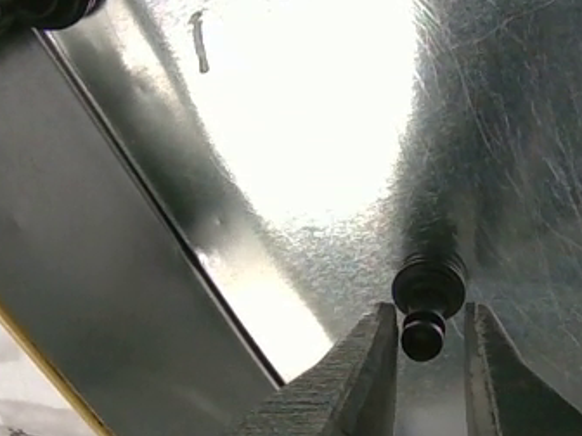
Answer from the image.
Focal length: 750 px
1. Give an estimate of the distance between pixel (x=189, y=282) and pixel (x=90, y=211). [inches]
1.1 in.
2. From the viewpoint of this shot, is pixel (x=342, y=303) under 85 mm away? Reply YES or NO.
NO.
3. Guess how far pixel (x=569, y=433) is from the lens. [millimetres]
78 mm.
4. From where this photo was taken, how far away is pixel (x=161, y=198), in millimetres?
168 mm.
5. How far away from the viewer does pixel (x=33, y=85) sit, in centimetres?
15.1 cm.
